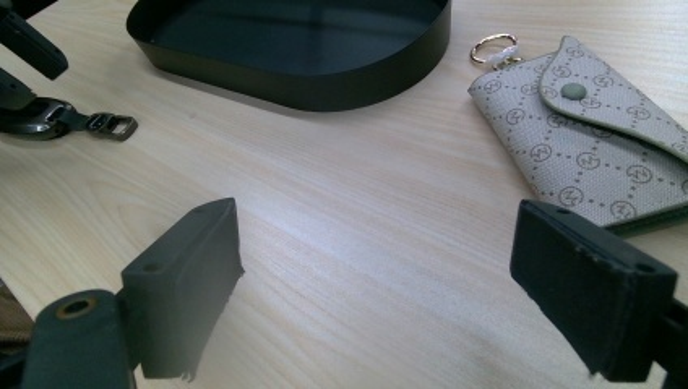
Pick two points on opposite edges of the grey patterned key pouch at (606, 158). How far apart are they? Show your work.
Physical size ≈ 10.1 cm
Opposite edges: (504, 70), (673, 216)
Apparent size = √((673 − 504)² + (216 − 70)²) = 223 px
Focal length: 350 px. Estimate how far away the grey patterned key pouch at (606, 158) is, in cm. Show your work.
Depth = focal length × physical size / apparent size = 350 × 10.1 / 223 = 15.9 cm
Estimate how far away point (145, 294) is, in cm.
6.4
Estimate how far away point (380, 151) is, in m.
0.202
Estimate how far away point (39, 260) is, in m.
0.208
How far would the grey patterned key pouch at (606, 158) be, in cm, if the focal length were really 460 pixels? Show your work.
Depth = focal length × physical size / apparent size = 460 × 10.1 / 223 = 20.8 cm
